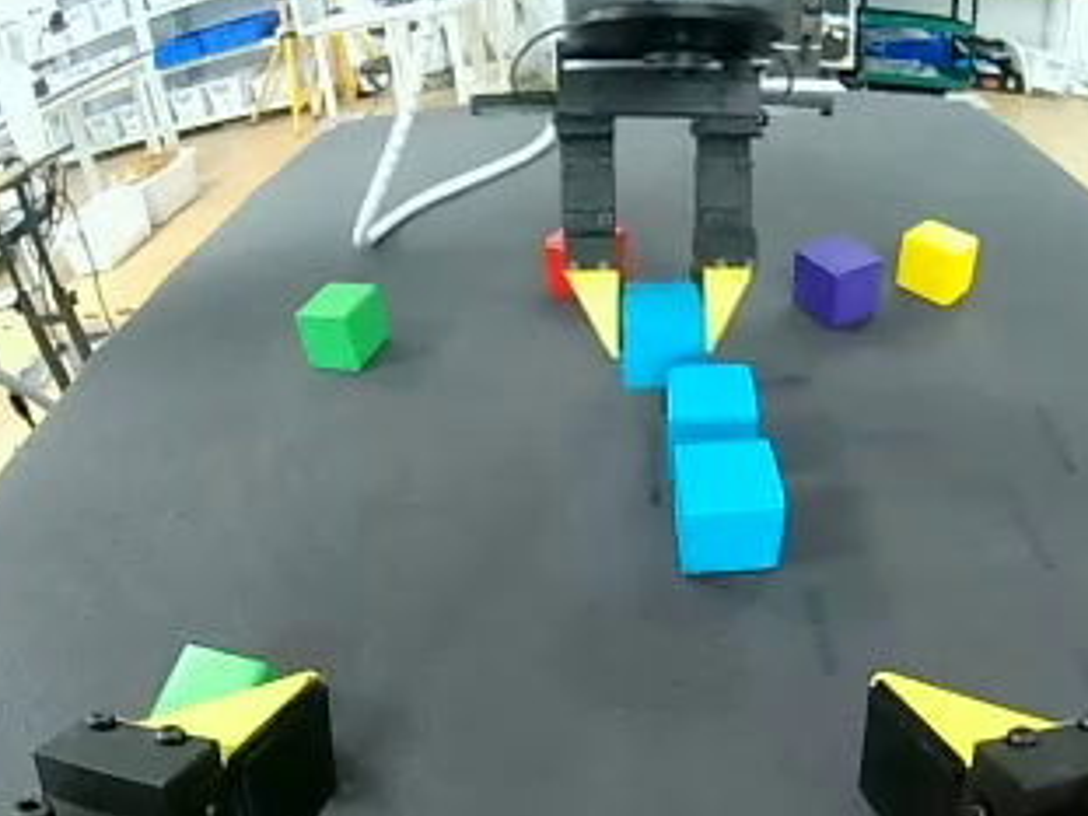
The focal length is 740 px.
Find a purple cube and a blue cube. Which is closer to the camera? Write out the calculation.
Purple cube: at (837, 274), depth: about 31.7 cm
Blue cube: at (729, 502), depth: about 21.1 cm
Comparison: 21.1 < 31.7
Closer: blue cube
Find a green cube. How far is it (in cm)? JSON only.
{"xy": [341, 327], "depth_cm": 31.3}
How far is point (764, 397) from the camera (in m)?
0.30
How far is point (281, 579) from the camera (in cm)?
23.2
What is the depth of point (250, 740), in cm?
7.5
